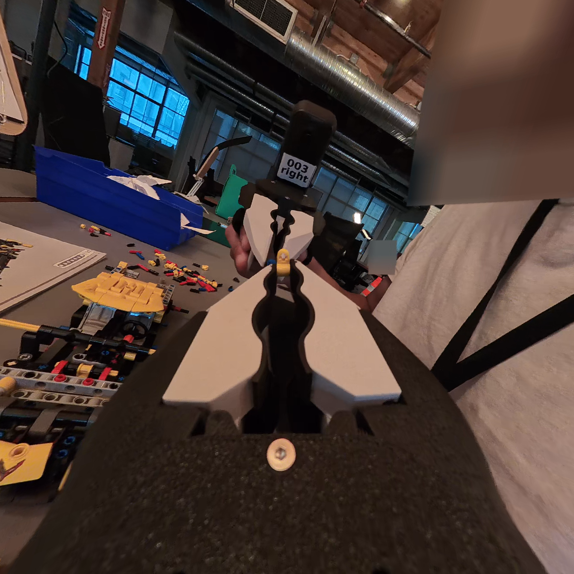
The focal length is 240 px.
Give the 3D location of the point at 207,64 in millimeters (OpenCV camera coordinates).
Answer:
(-1574, -4438, 4795)

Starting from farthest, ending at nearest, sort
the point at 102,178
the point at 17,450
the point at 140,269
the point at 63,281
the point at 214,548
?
the point at 102,178 > the point at 140,269 > the point at 63,281 > the point at 17,450 > the point at 214,548

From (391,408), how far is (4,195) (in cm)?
69.0

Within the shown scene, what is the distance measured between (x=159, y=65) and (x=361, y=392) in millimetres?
6964

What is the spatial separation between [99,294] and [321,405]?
0.21 m

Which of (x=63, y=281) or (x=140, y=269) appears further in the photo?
(x=140, y=269)

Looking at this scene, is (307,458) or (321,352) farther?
(321,352)

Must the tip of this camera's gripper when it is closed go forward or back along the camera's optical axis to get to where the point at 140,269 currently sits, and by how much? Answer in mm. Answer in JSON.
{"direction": "forward", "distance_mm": 266}

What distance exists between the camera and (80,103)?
116.4cm

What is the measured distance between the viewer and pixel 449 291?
278mm

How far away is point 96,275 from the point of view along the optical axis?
1.124ft

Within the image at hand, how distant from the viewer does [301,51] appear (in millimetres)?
2901

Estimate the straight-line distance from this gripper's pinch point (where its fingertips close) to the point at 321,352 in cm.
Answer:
8.4

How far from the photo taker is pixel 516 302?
0.699 feet

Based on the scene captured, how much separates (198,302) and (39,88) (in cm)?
69.2

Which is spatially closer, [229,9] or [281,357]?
[281,357]

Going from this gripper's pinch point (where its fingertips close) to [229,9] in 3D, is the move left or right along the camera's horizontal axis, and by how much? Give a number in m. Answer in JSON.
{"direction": "left", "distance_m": 0.648}

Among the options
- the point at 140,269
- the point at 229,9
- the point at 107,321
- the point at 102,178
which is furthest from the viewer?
the point at 229,9

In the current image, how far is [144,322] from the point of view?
248 millimetres

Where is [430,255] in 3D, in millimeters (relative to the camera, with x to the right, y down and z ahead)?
(198, -43, 333)

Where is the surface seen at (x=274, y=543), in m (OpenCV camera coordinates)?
(-0.002, 0.042, 0.039)

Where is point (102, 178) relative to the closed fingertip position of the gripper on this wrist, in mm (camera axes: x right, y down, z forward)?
(-366, -200, 324)

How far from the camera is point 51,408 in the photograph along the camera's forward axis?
0.513 feet

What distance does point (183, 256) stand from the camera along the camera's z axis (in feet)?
1.86

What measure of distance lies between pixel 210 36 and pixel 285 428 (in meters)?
6.45

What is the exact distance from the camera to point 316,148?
24.6 centimetres
